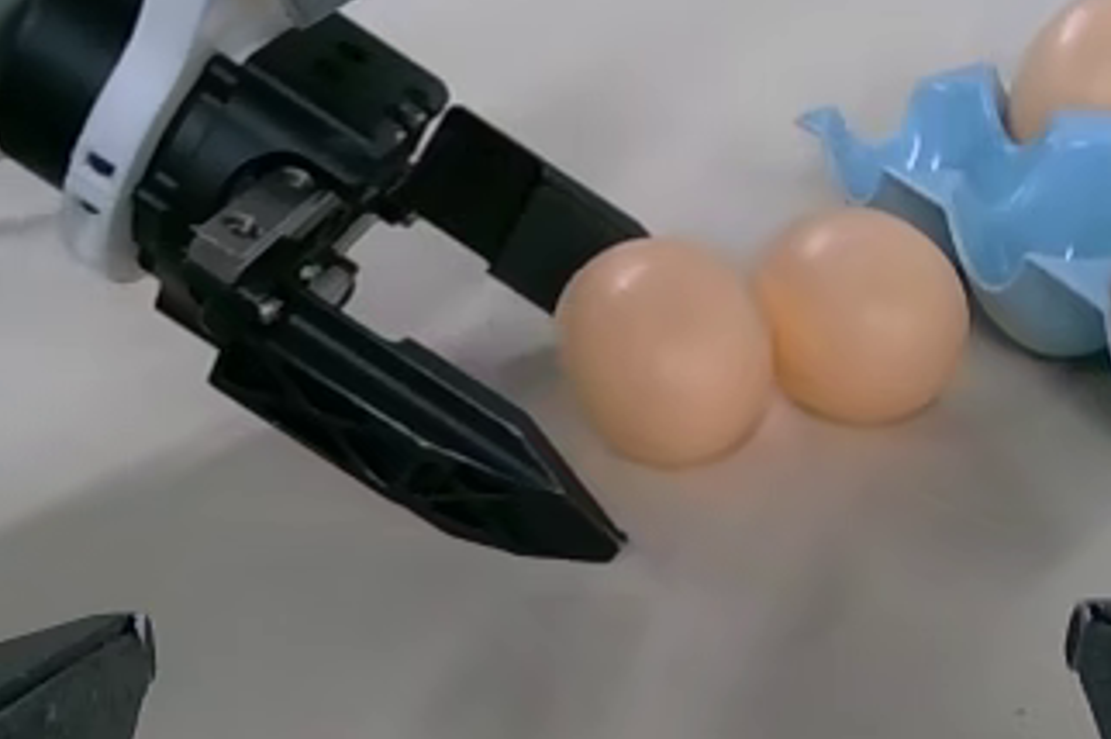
Prompt: If the robot was trying to centre the light blue egg carton at (1040, 219), did its aim overshoot to the left?
Response: yes

Prompt: For someone looking through this camera's viewfinder, is the tan egg at (857, 288) on their right or left?
Response: right

